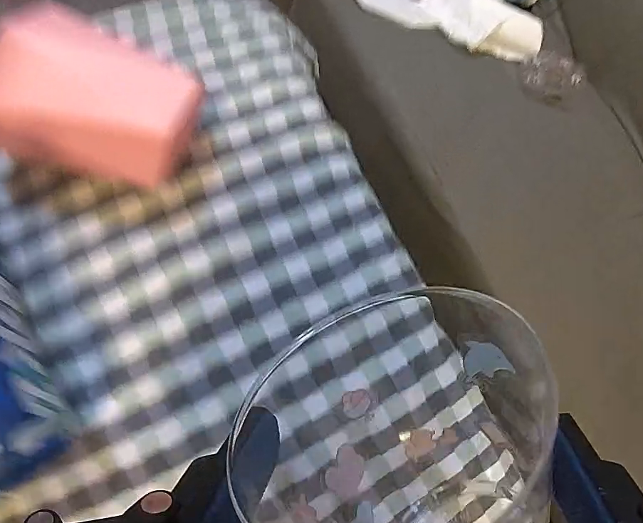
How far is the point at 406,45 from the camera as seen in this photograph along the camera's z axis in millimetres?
554

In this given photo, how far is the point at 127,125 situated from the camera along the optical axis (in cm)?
14.9

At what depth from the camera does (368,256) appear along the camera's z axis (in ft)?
0.671

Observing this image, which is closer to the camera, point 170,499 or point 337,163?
point 170,499

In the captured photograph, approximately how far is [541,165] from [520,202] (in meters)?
0.085

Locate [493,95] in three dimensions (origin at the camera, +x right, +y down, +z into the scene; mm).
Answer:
(234, -242, 562)

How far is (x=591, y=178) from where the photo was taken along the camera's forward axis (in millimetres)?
561

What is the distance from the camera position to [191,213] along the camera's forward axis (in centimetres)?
19.2

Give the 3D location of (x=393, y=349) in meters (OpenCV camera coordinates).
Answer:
(0.031, 0.039, 0.189)

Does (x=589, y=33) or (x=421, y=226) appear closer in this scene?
(x=421, y=226)

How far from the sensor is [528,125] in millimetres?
561

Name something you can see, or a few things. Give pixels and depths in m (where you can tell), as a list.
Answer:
- checkered tabletop (211,249): 0.188 m
- clear plastic cup (404,449)

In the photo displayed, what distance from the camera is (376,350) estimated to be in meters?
0.186

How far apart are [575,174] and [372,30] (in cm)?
35.9

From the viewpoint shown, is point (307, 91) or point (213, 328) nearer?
point (213, 328)

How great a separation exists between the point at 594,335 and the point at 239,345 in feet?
1.579

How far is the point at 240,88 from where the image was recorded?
0.219m

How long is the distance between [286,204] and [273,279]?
1.45 inches
